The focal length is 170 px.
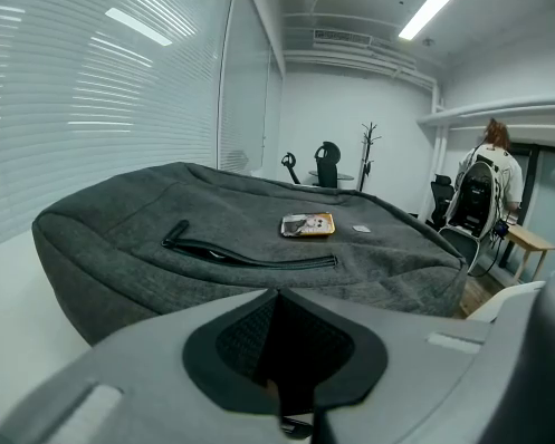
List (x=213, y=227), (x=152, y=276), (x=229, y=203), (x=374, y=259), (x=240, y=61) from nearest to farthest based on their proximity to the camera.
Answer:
(x=152, y=276), (x=374, y=259), (x=213, y=227), (x=229, y=203), (x=240, y=61)

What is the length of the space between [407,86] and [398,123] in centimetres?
89.3

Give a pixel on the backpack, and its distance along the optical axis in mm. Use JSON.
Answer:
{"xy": [257, 228], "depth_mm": 220}

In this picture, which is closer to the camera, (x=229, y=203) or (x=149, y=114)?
(x=229, y=203)

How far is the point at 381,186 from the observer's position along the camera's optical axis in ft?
9.854

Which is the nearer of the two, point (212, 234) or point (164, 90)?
point (212, 234)

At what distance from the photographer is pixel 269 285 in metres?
0.127

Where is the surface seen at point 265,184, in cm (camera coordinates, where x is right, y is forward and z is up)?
(-2.5, 33.2, 7.5)

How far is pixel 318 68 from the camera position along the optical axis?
2.476 meters

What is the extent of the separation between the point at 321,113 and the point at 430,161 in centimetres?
251.2

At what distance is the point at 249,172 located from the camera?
158.1 cm

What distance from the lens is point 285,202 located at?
0.972 feet

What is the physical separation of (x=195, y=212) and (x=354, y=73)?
3.981 metres

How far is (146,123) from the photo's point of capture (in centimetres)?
43.1

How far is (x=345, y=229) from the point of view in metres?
0.220

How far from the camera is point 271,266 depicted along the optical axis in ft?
0.507

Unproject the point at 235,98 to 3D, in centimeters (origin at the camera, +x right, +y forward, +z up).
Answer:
(-30.6, 100.7, 87.8)

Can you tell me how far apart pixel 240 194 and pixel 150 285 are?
0.227 metres
